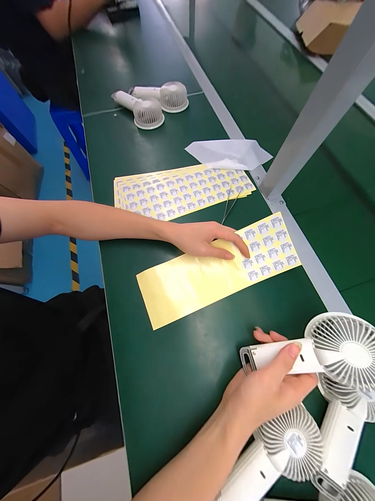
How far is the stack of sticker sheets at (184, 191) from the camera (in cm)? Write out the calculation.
Edge pixels: (114, 205), (253, 183)
Physical size ≈ 34.7 cm
Size in pixels = √((253 - 114)² + (205 - 183)²) = 141 px
Focal length ≈ 160 px
Depth = focal length × physical size / size in pixels = 160 × 34.7 / 141 = 39.4 cm
